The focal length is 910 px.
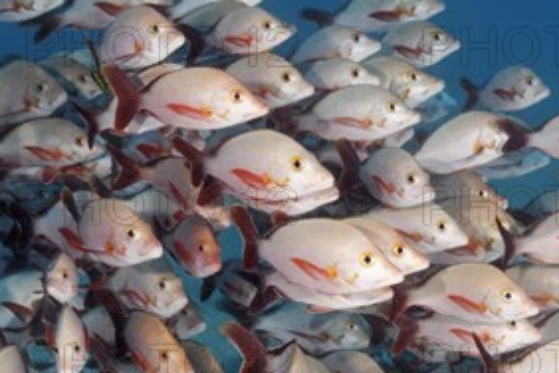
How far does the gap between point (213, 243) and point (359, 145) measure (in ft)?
4.02

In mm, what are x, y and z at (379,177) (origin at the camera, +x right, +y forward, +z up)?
(521, 4814, 43)

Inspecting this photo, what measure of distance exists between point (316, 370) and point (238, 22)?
1.99 meters

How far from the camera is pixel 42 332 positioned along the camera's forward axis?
4.76m

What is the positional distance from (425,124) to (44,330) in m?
3.59

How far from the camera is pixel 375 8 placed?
6.98 metres

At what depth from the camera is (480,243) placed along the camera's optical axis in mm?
5110

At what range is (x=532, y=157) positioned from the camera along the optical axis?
6398 millimetres

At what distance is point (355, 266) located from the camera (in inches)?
160

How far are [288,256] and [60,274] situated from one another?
1.17m

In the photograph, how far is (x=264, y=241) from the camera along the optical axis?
4295 mm

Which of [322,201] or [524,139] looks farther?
[524,139]

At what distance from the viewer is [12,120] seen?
5.02 metres

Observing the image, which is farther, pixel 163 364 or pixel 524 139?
pixel 524 139

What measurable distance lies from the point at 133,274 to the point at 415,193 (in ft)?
5.18

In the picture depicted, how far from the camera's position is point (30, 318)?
4779mm

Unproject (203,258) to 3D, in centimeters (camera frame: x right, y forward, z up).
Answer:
(-39, 458, -37)

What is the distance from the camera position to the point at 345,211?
522 cm

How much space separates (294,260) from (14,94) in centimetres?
193

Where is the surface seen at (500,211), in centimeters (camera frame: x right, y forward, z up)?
(124, 519, -14)
